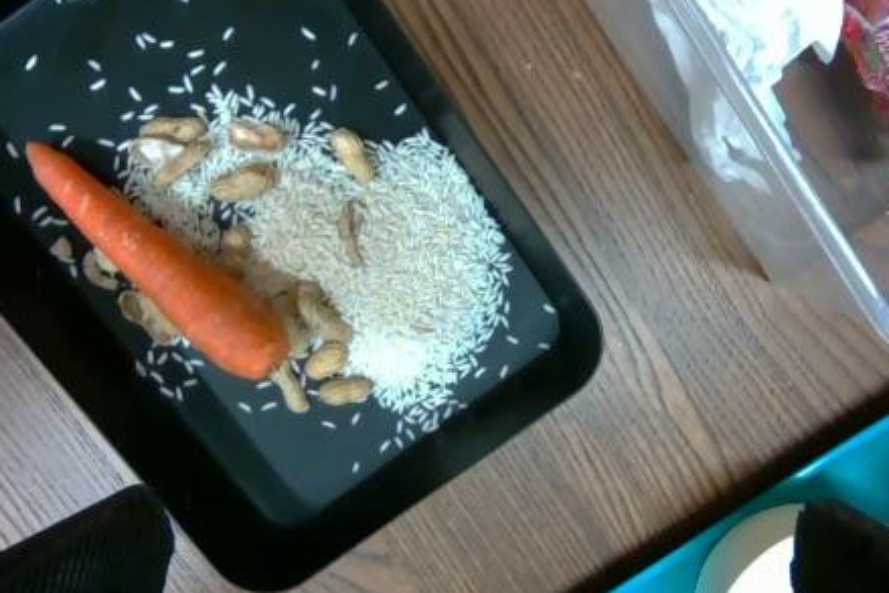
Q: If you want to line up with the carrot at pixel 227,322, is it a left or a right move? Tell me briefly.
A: Going by the photo, left.
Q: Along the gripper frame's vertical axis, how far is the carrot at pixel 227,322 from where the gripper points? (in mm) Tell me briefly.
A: The gripper should go 53 mm down.
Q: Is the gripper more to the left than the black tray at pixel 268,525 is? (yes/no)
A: no
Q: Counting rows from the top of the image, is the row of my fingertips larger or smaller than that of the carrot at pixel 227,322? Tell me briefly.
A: The row number is larger for the fingertips.
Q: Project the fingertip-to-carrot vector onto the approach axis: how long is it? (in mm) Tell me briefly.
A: 156 mm or so.
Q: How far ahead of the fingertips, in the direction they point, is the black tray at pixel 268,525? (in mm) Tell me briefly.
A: About 154 mm along the axis.
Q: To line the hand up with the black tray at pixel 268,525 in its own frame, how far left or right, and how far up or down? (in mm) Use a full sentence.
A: Move the gripper 100 mm to the left and 159 mm down.
